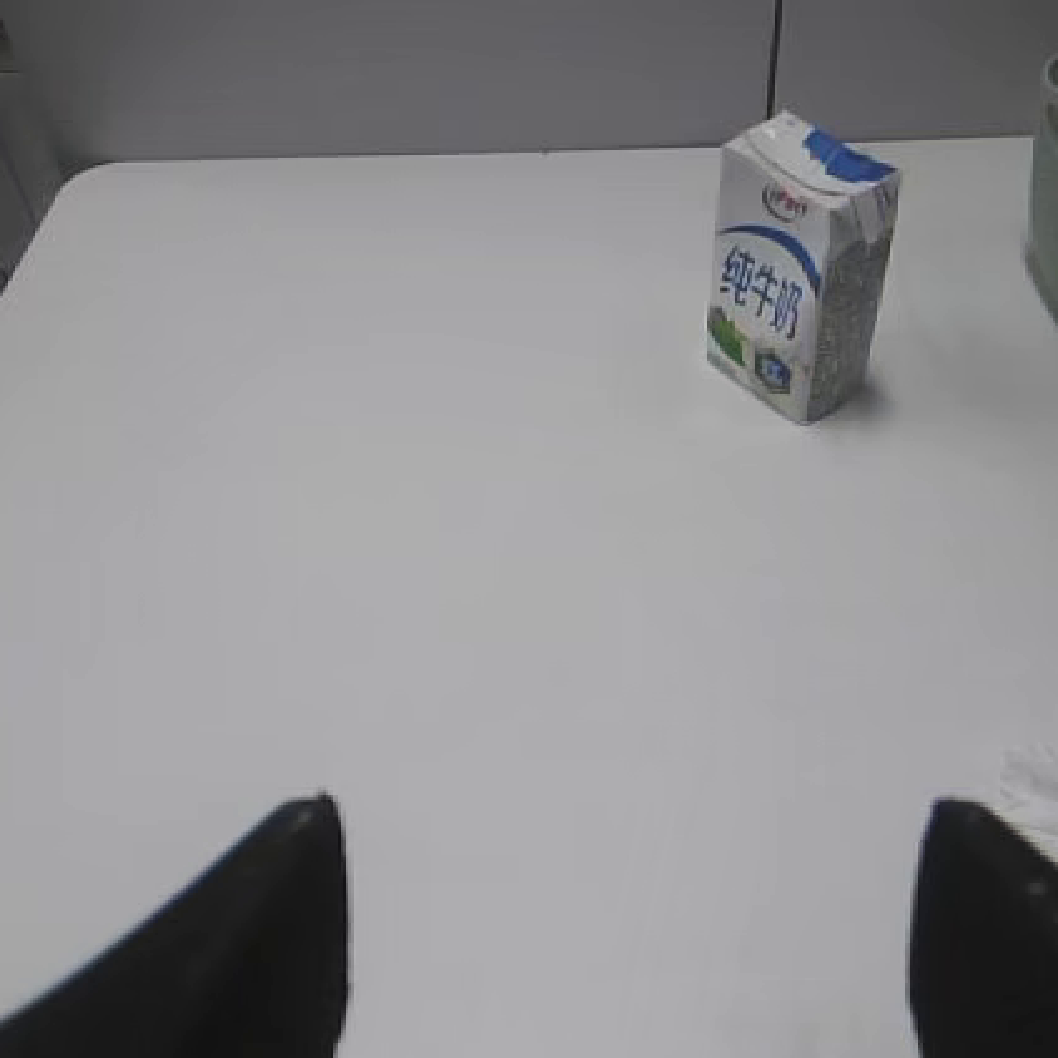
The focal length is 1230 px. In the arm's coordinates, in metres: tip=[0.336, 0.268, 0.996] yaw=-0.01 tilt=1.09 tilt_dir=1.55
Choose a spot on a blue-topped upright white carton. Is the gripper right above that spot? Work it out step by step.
Blue-topped upright white carton: at (801, 274)
Where the gripper would land: below the image
Gap right in the image ≈ 0.075 m
Gap up in the image ≈ 0.345 m
Image right, in the arm's axes = (cos(yaw), sin(yaw)) = (cos(-0.01), sin(-0.01)) = (1.000, -0.010)
Image up, in the arm's axes = (-sin(yaw), cos(yaw)) = (0.010, 1.000)
Move = gap right × image right + gap up × image up = 0.075 × (1.000, -0.010) + 0.345 × (0.010, 1.000) = (0.078, 0.344) m
Target = tip + move = (0.336, 0.268) + (0.078, 0.344) = (0.414, 0.612) m
Length of the move = √(0.078² + 0.344²) = 0.353 m
Lined up (within 0.02 m)? 0.353 ≥ 0.02, so no
